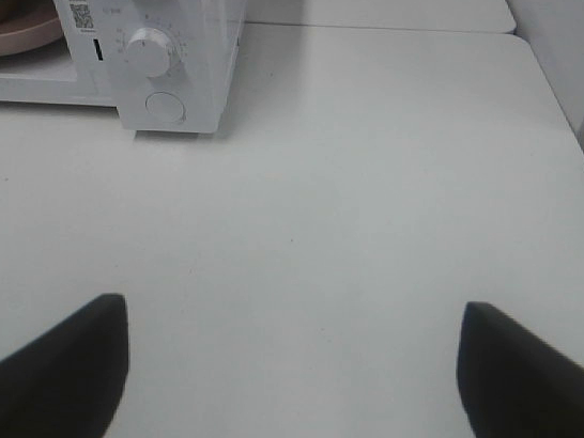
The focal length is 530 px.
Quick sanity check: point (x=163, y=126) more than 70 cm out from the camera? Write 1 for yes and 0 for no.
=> 0
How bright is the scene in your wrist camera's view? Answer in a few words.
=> Bright and evenly lit
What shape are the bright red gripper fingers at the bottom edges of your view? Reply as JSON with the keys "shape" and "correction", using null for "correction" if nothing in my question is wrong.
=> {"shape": "rounded at the tips", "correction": "The fingers are black, not bright red."}
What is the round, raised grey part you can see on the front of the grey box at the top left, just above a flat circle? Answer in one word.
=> Knob
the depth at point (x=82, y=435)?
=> That's 9.8 cm.
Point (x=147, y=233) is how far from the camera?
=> It's 45.3 cm away.
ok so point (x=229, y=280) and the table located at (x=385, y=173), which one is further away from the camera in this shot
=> The table located at (x=385, y=173) is the farther one.
